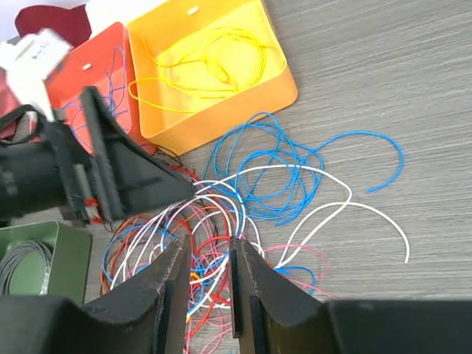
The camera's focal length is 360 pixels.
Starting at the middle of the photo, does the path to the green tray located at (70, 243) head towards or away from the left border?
towards
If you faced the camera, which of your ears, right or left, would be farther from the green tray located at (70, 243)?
left
